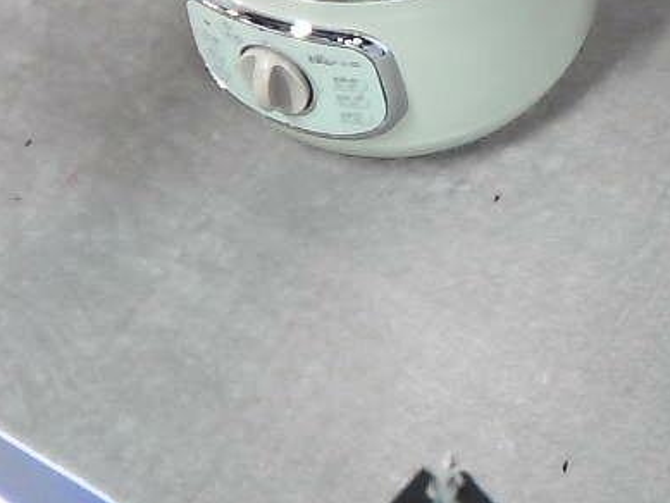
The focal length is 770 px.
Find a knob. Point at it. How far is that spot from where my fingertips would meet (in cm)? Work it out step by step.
Where the fingertips would meet: at (448, 486), depth ≈ 13.4 cm
Knob: at (276, 80), depth ≈ 38.8 cm
Forward = object depth - fingertip depth = 38.8 - 13.4 = 25.4 cm
Right of the fingertips ≈ -8.6 cm
Down from the fingertips ≈ -15.4 cm
Distance = √(forward² + right² + down²) = √(25.4² + (-8.6)² + (-15.4)²) = 30.9 cm
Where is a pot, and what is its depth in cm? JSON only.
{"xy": [419, 62], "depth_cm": 38.1}
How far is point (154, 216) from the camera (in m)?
0.467
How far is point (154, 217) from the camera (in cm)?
46.7
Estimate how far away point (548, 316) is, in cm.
42.6
